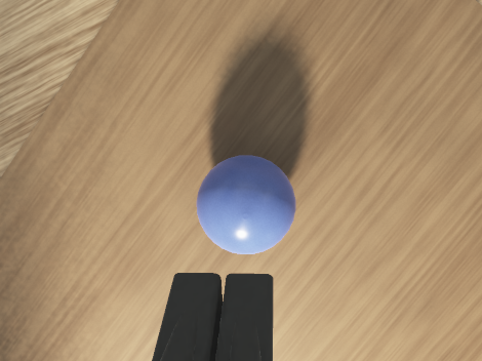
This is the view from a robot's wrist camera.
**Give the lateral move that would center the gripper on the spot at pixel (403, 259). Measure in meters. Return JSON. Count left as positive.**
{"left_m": -0.086}

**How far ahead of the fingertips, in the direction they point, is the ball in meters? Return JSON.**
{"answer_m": 0.108}

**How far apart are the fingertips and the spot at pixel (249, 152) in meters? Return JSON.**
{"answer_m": 0.169}

